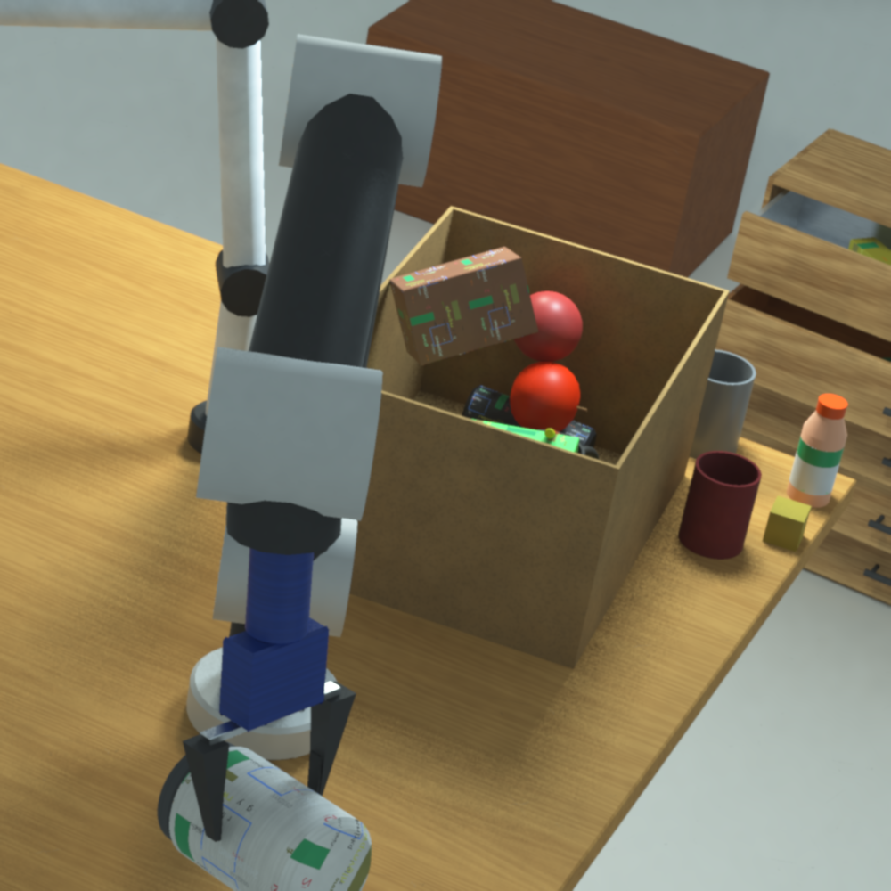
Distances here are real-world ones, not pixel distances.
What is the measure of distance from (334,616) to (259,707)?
448 millimetres

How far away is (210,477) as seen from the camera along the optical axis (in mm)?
1829

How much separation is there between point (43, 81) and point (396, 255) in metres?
0.874

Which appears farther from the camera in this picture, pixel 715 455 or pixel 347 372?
pixel 715 455

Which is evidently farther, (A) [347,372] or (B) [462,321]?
(B) [462,321]

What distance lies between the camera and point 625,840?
3.778 m

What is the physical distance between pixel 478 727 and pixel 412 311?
16.52 inches

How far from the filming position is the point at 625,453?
253.2 cm

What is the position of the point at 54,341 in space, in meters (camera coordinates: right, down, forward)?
(-0.411, -0.109, 2.979)

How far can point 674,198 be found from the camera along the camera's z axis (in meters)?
5.017

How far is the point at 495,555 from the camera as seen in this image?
2.592 metres

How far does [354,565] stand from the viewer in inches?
104.31

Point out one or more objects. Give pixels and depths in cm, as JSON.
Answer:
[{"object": "bottle", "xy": [819, 453], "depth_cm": 290.6}, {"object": "box", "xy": [463, 306], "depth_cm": 270.0}]

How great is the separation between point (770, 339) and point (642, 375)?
1224 mm

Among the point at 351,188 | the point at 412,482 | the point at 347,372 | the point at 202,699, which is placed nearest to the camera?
the point at 347,372

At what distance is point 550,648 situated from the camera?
261.8 cm

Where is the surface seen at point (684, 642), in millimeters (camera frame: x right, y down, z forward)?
(227, 187, 2687)

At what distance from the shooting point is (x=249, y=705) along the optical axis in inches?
75.36
